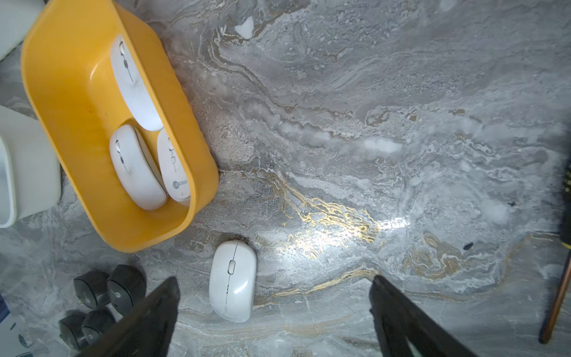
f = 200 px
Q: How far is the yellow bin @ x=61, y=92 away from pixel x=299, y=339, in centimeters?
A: Best guess: 43.2 centimeters.
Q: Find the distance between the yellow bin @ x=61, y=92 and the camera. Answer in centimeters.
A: 25.6 centimeters from the camera.
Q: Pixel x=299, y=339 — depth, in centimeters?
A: 26.7 centimeters.
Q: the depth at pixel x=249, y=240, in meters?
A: About 0.259 meters from the camera.
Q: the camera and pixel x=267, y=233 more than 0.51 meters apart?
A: no
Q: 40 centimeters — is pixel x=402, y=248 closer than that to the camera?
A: yes
